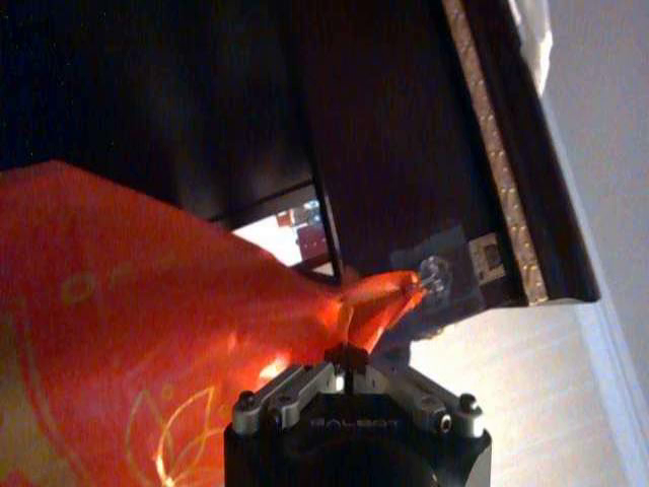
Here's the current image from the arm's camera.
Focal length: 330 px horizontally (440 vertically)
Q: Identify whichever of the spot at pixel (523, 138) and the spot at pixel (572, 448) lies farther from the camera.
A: That would be the spot at pixel (572, 448).
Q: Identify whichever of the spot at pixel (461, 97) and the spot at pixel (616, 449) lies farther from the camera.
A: That would be the spot at pixel (616, 449).
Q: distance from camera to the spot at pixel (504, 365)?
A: The depth is 2.36 m.
